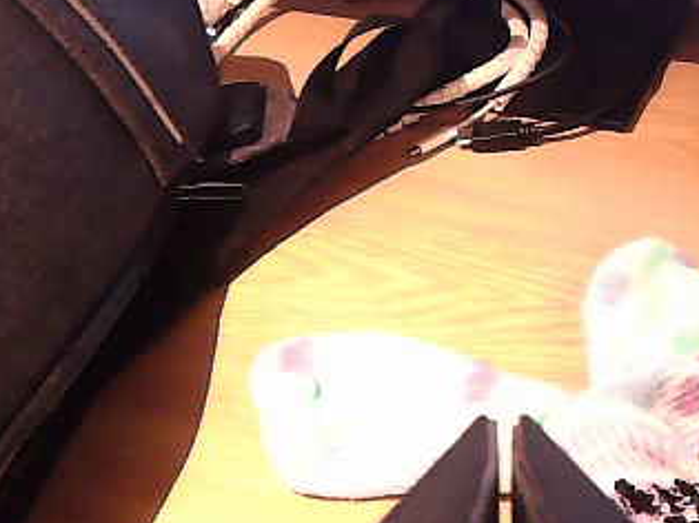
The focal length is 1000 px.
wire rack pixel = can't see any wire rack
pixel of the socks = column 409, row 408
